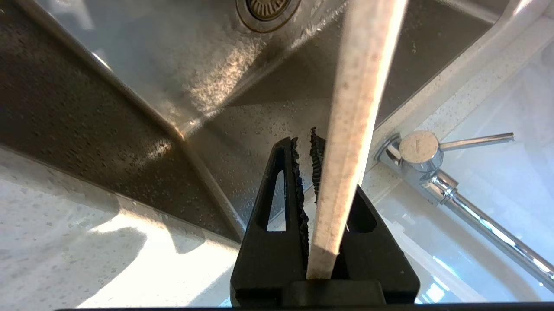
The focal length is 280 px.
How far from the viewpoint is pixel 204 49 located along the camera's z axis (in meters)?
0.374

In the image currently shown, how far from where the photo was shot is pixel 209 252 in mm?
276

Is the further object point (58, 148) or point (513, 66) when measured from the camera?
point (513, 66)

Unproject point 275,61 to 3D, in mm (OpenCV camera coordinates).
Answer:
(-1, -159, 460)

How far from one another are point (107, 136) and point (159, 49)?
161 millimetres

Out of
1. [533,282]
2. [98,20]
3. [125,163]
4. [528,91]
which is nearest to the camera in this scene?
[125,163]

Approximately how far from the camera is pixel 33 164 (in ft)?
0.416

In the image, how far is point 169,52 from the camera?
1.130ft

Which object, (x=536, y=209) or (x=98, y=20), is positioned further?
(x=536, y=209)

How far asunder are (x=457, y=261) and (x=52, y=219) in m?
0.460

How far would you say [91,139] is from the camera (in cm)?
19.2

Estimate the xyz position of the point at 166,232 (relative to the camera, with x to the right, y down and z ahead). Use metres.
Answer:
(-0.082, 0.056, 0.206)

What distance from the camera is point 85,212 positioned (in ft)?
0.477

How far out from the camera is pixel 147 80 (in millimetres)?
347

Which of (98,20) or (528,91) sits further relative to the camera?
(528,91)

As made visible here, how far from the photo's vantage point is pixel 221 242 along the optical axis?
0.293m

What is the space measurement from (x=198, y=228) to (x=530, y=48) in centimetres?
64.0

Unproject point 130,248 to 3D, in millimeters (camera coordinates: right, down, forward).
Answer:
(-100, 62, 189)

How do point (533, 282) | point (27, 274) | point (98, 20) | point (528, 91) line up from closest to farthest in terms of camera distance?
1. point (27, 274)
2. point (98, 20)
3. point (533, 282)
4. point (528, 91)

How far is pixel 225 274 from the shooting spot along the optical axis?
1.135 feet

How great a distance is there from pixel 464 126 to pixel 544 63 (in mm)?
198

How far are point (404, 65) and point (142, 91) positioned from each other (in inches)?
14.95

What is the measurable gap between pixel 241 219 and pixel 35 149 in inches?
10.71
